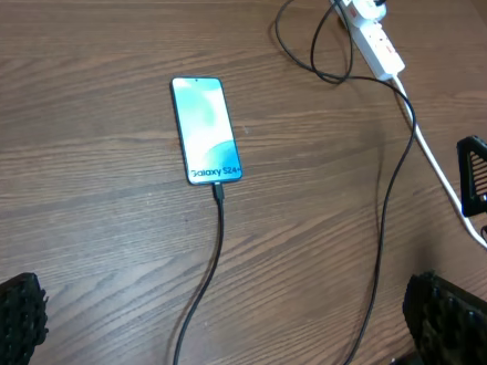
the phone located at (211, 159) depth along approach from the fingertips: 36.1 cm
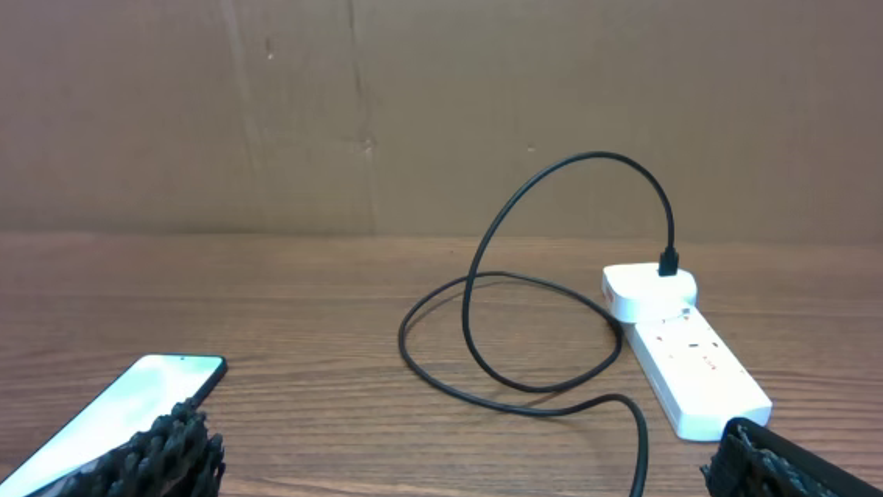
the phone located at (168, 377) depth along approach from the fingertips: 23.8 cm
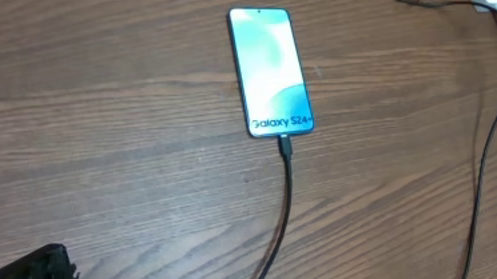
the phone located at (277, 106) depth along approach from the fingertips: 36.2 cm
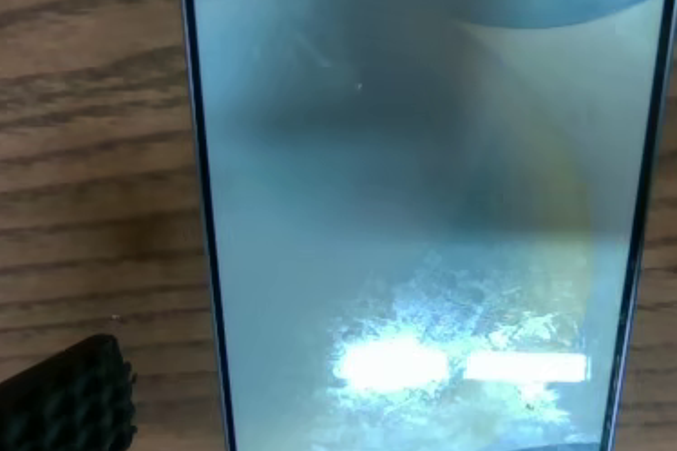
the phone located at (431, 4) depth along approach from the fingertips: 2.0 cm
